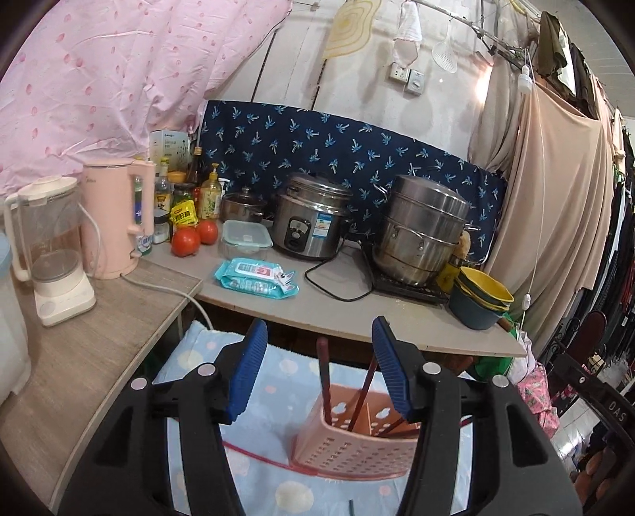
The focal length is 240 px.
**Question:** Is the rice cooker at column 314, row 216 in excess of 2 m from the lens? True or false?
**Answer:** False.

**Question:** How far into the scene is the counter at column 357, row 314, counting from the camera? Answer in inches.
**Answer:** 24 in.

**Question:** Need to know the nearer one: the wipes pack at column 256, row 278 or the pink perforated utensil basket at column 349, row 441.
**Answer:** The pink perforated utensil basket.

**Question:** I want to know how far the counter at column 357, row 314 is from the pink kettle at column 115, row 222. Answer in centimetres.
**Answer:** 60 cm.

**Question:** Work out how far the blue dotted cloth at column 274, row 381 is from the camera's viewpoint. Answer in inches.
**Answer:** 14 in.

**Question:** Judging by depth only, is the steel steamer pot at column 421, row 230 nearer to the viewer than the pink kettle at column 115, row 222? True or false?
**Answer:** False.

